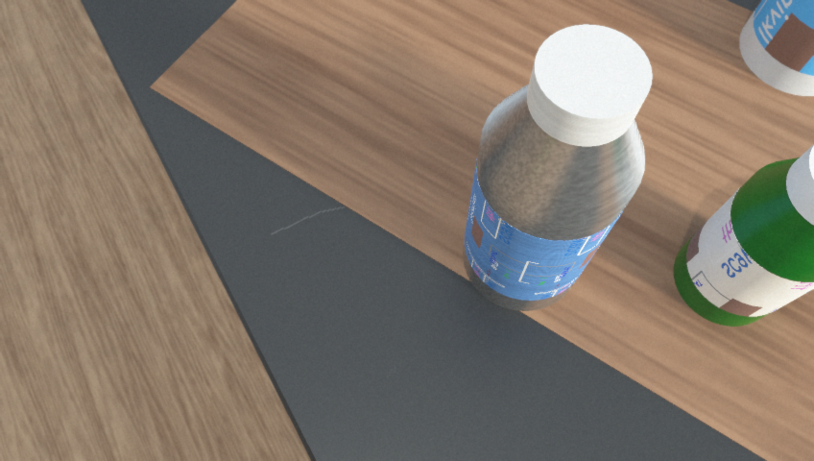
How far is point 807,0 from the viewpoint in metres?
0.271

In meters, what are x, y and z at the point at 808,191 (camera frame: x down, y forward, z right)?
(-0.012, 0.188, 0.121)

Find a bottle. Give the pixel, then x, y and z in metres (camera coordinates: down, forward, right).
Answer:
(556, 167), at (-0.018, 0.175, 0.042)

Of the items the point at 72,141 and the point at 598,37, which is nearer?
the point at 598,37

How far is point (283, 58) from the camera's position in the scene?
325 mm

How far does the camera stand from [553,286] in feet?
0.787

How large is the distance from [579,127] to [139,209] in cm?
115.5

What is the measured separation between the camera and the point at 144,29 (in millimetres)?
336

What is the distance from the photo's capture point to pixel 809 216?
19.2cm

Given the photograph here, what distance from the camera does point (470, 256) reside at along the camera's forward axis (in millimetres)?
254

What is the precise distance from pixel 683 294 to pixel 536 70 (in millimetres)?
150

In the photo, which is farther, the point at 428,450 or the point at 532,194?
the point at 428,450

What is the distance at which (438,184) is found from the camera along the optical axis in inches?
11.52

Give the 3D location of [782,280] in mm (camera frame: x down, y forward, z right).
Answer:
(17, 214, 129)

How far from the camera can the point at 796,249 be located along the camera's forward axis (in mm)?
201

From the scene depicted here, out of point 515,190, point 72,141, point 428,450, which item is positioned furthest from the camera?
point 72,141

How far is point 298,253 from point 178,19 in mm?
156

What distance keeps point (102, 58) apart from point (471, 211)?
4.377 ft
